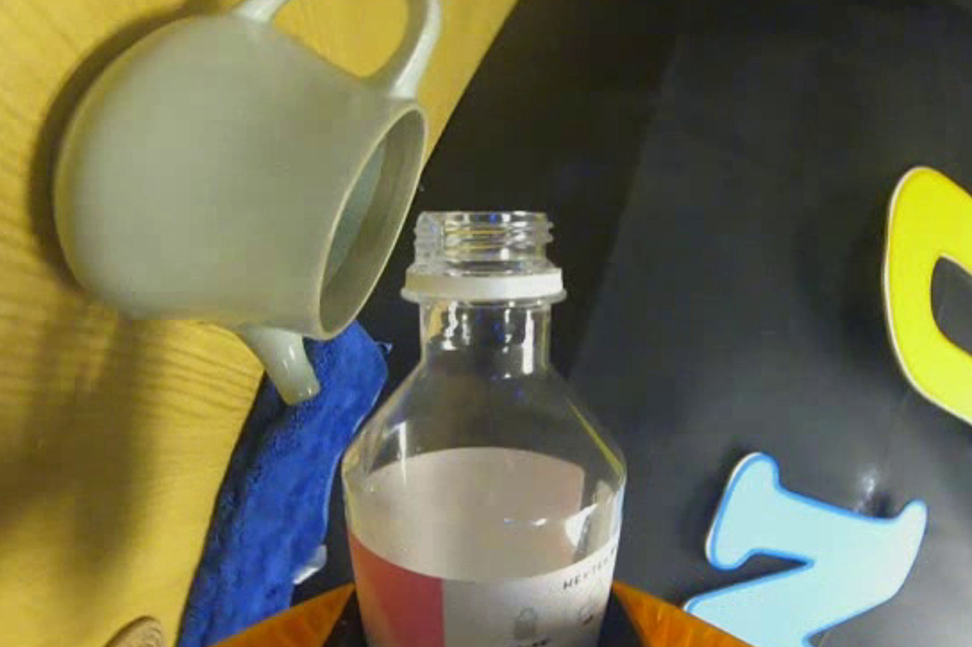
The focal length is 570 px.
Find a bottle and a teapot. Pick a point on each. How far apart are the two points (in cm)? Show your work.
Bottle: at (483, 533), depth ≈ 9.0 cm
Teapot: at (215, 183), depth ≈ 6.1 cm
Offset across the image ≈ 6.7 cm
Depth offset = 9.0 − 6.1 = 2.9 cm
Total distance = √(offset across the image² + depth offset²) = √(6.7² + 2.9²) = 7.3 cm
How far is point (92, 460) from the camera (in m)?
0.104
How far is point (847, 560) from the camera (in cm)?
43.4
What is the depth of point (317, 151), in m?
0.065
